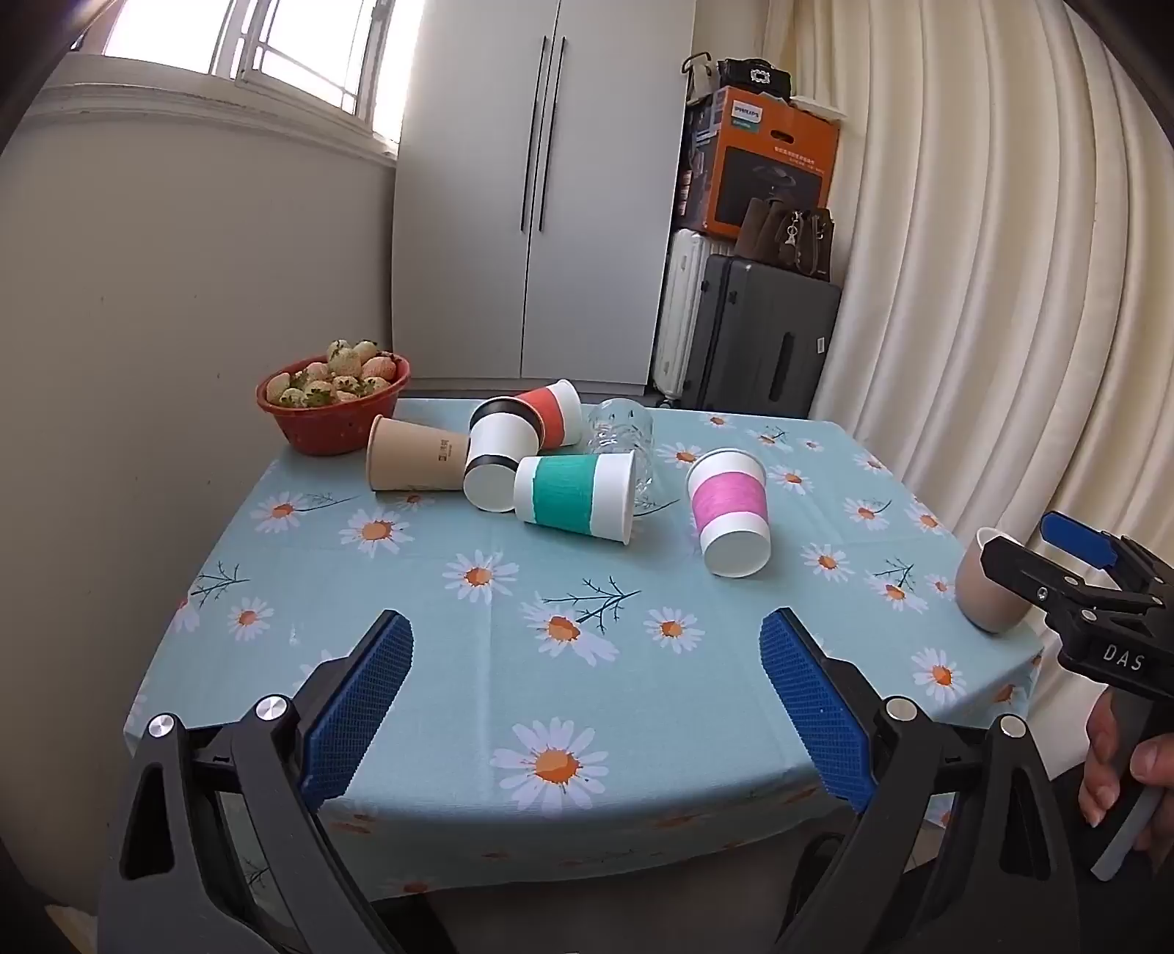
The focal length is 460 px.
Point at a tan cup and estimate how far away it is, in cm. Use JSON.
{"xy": [405, 455], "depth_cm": 36.7}
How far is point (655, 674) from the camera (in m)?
0.270
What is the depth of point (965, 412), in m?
0.772
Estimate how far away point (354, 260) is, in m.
1.117
